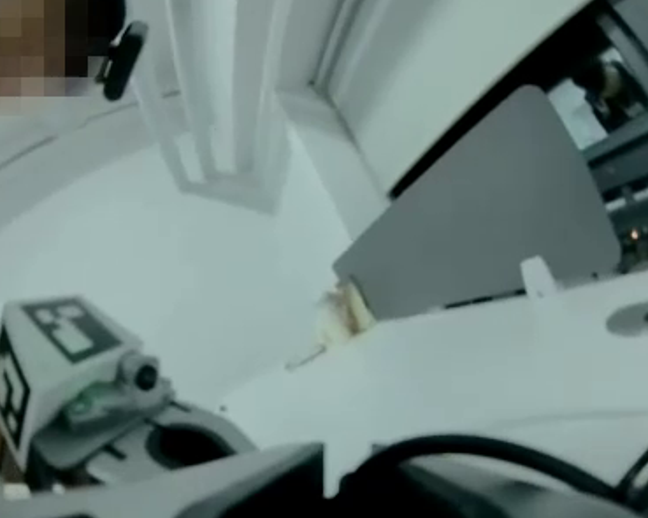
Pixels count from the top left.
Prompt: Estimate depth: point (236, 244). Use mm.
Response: 1701 mm

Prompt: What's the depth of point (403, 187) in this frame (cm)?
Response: 100.6 cm

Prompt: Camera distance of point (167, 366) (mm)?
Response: 1360 mm

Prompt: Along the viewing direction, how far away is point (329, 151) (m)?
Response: 1.061 m

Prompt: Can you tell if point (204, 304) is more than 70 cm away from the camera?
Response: Yep

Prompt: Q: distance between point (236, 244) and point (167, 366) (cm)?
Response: 85.6 cm

